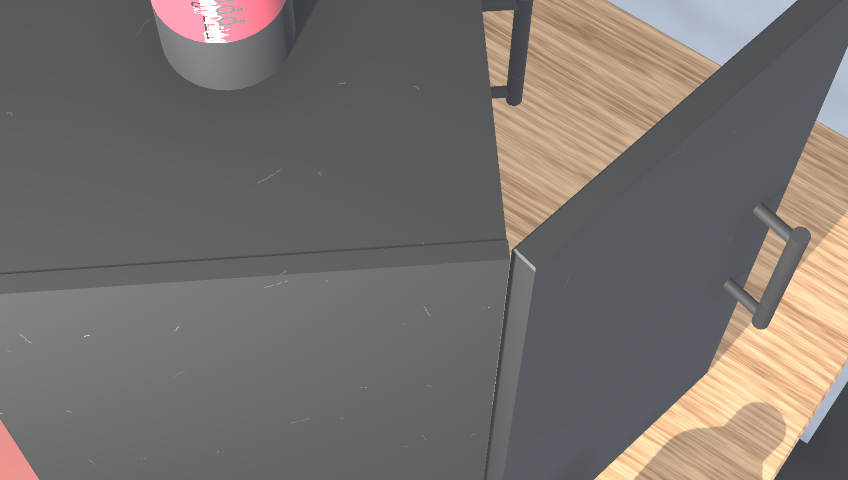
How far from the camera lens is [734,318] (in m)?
1.316

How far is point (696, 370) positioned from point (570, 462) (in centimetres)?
15.7

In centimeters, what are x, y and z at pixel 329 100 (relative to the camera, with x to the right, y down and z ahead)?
(-4.1, -6.1, 77.8)

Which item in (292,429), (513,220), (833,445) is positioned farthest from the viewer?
(833,445)

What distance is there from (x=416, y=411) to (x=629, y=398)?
256 mm

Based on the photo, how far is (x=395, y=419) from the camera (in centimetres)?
92.1

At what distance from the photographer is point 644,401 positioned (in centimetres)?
118.1

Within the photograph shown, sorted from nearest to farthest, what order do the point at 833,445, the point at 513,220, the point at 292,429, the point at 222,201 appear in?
the point at 222,201, the point at 292,429, the point at 513,220, the point at 833,445

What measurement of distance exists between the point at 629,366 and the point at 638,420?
0.573 ft

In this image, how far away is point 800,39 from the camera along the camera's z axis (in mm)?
796

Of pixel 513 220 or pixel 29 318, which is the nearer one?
pixel 29 318

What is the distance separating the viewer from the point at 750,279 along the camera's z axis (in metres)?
1.329

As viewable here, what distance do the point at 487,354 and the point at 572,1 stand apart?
2.101 feet

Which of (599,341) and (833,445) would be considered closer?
(599,341)

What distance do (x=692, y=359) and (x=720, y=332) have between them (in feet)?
0.090

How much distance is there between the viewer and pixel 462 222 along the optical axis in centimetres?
75.3

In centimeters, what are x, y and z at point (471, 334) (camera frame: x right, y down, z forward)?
(2.2, 4.4, 82.1)

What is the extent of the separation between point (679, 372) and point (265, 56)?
0.526 metres

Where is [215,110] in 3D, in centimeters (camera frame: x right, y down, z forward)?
(-9.1, -5.7, 77.5)

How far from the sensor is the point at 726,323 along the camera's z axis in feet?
3.939

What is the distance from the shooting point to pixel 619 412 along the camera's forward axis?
114.0 cm

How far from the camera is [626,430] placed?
121.1 centimetres
